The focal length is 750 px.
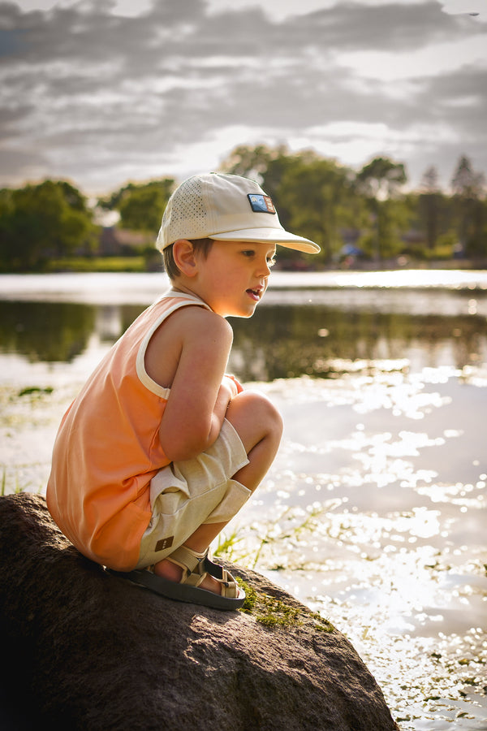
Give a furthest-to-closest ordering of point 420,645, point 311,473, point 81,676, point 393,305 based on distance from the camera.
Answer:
point 393,305, point 311,473, point 420,645, point 81,676

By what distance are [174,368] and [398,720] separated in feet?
4.60

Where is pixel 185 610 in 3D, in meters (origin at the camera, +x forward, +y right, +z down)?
(2.23, -0.17, 0.73)

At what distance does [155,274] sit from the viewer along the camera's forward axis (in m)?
52.5

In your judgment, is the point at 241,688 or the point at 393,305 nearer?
the point at 241,688

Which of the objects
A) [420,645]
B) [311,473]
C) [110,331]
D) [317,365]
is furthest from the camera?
[110,331]

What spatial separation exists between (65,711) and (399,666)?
1.35 meters

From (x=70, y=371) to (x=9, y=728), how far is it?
7190 millimetres

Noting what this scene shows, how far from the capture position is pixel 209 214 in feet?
7.31

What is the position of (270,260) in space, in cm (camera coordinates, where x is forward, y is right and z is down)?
(246, 9, -35)

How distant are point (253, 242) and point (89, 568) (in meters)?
1.13

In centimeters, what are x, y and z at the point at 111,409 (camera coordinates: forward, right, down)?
(216, -38, 13)

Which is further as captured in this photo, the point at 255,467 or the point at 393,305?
the point at 393,305

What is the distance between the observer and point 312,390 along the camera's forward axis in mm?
7816

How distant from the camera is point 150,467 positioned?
2.15 m

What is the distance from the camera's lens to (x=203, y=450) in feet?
7.22

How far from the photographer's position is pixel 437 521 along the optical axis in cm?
416

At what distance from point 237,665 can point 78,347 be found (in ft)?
31.7

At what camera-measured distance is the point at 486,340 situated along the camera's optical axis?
38.2 feet

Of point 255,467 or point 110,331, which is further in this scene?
point 110,331

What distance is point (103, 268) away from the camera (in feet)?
234

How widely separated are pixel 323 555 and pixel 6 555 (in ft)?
5.91

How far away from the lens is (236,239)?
2186 millimetres
